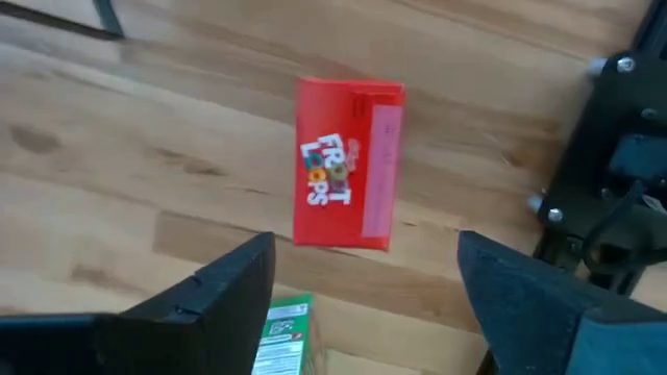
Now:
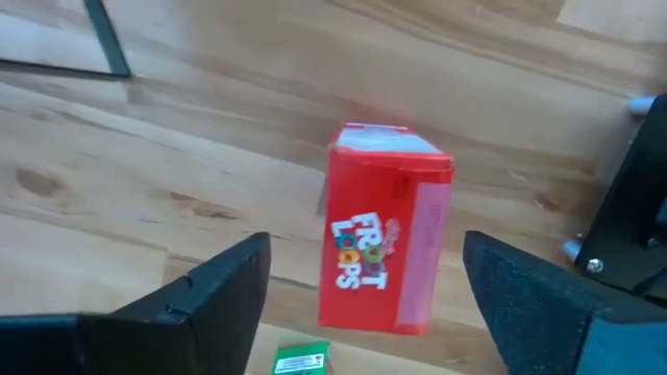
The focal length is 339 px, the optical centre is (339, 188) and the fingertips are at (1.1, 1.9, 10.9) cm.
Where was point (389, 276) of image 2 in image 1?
[353, 192]
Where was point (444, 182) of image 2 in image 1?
[397, 105]
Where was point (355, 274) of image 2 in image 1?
[323, 191]
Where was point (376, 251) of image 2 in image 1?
[341, 169]
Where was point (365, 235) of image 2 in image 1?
[330, 155]
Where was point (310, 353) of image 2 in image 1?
[295, 303]
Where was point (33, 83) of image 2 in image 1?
[31, 42]
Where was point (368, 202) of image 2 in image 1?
[331, 124]
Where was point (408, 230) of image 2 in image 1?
[367, 148]
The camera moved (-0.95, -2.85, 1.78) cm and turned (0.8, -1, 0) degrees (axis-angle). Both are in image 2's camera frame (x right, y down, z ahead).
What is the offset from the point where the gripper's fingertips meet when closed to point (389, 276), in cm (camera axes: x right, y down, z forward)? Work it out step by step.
Same point in image 1: (353, 192)
Lens distortion: small
Without the rotation = (353, 192) rotated by (-0.8, 1, 0) degrees = (359, 197)
Disparity in y = 197 - 276 = -79 px
Pixels from centre = 197 - 188 = 9 px
Depth = (focal length * move down - pixels from centre * move ahead) / disparity = (339 * (-2.85) - 9 * 1.78) / (-79) = (-966.15 - 16.02) / (-79) = -982.17 / (-79) = 12.4 cm
Right of the camera = (x - centre x) * depth / focal length = (389 - 339) * 12.4 / 339 = 1.8 cm
Down from the camera = (y - centre y) * depth / focal length = (276 - 188) * 12.4 / 339 = 3.2 cm
From the fingertips = (right, down, depth) - fingertips = (1.8, 3.2, 12.4) - (1.1, 1.9, 10.9) = (0.7, 1.3, 1.5) cm
Between the fingers? no
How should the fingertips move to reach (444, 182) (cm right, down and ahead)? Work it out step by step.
Same point in image 1: (397, 105)
Lens distortion: small
Without the rotation = (397, 105) rotated by (-0.8, 1, 0) degrees = (403, 110)
Disparity in y = 110 - 182 = -72 px
Pixels from centre = 110 - 188 = -78 px
Depth = (focal length * move down - pixels from centre * move ahead) / disparity = (339 * (-2.85) - (-78) * 1.78) / (-72) = (-966.15 - (-138.84)) / (-72) = -827.31 / (-72) = 11.5 cm
Right of the camera = (x - centre x) * depth / focal length = (444 - 339) * 11.5 / 339 = 3.6 cm
Down from the camera = (y - centre y) * depth / focal length = (182 - 188) * 11.5 / 339 = -0.2 cm
From the fingertips = (right, down, depth) - fingertips = (3.6, -0.2, 11.5) - (1.1, 1.9, 10.9) = (2.5, -2.1, 0.6) cm
Between the fingers? maybe
